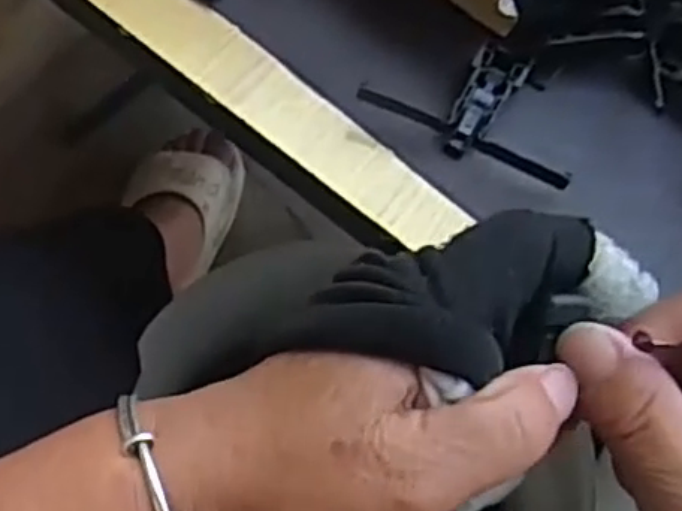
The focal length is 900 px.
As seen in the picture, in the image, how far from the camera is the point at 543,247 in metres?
0.246

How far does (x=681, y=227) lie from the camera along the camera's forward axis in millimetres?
368

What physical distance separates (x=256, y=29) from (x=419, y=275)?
0.191 m

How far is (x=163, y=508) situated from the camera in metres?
0.227

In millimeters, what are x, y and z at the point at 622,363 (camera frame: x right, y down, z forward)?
(70, 28, 240)

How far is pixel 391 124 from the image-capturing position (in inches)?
14.72

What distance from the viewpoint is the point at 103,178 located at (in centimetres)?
90.6

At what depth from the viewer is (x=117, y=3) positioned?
15.14 inches

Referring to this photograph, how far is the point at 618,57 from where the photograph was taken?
397mm

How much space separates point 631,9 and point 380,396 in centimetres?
23.7

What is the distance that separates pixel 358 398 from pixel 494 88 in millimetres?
193

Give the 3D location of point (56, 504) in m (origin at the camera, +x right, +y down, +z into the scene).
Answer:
(-0.076, 0.066, 0.228)

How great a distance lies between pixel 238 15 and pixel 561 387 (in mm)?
224

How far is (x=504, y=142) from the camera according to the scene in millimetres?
367

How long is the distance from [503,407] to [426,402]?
0.059 feet

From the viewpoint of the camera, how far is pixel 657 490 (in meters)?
0.230

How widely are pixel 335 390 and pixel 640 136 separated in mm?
215

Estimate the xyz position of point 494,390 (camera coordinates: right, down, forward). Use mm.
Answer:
(37, 33, 226)
